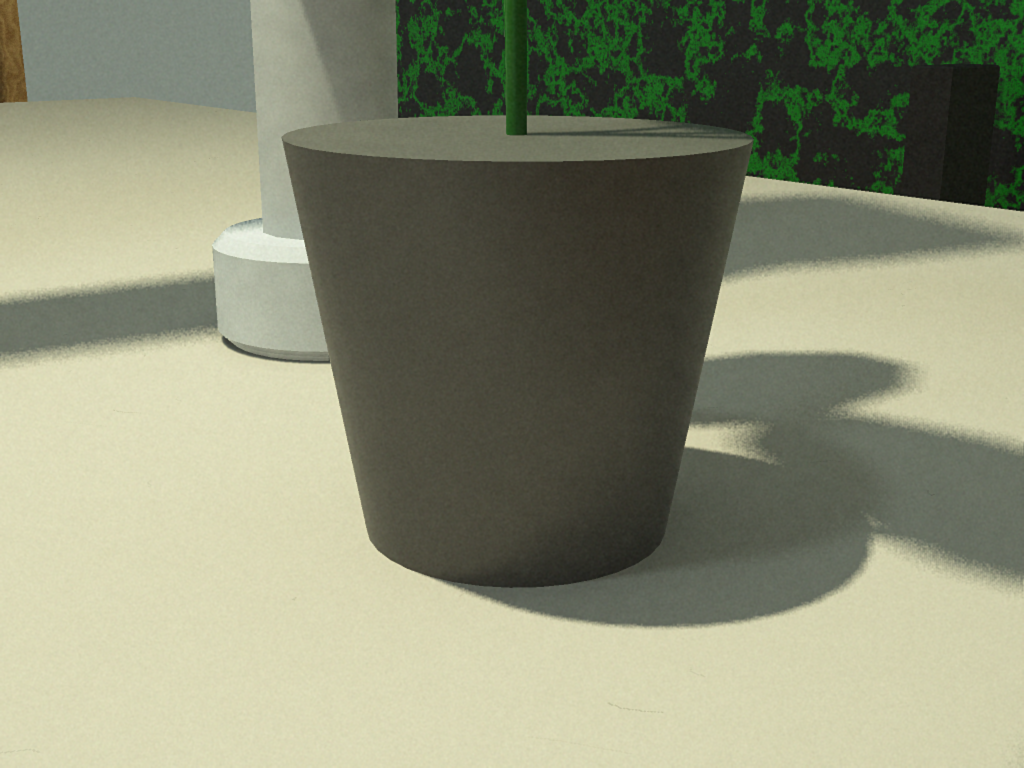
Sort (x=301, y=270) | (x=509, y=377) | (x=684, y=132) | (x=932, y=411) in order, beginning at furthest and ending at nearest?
1. (x=301, y=270)
2. (x=932, y=411)
3. (x=684, y=132)
4. (x=509, y=377)

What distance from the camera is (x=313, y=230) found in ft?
0.730

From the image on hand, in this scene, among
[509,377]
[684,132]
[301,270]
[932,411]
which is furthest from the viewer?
[301,270]

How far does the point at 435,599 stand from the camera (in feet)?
0.743

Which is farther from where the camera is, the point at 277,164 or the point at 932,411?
the point at 277,164

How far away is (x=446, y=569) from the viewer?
233 millimetres

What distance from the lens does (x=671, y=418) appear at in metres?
0.232

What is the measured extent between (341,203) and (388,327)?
0.023m

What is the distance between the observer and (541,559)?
0.229 metres

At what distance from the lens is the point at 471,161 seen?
196 mm

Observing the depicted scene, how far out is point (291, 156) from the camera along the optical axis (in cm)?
22.2

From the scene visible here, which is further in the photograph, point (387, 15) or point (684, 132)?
point (387, 15)

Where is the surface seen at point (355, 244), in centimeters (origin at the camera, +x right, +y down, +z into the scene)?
(-2.7, -2.4, 21.2)

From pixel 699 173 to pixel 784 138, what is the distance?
3.428 metres

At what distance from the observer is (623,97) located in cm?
399.2

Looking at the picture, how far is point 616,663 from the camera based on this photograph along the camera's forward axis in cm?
20.5

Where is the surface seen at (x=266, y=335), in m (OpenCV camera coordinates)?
(-0.074, -0.015, 0.377)

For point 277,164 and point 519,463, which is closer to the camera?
point 519,463

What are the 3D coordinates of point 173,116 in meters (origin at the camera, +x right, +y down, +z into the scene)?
(-0.337, -0.266, 1.239)

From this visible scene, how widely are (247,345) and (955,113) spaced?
2.656 metres

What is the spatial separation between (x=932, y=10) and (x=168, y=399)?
3.078 metres

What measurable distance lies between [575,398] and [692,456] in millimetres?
91

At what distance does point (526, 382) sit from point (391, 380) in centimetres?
2.5
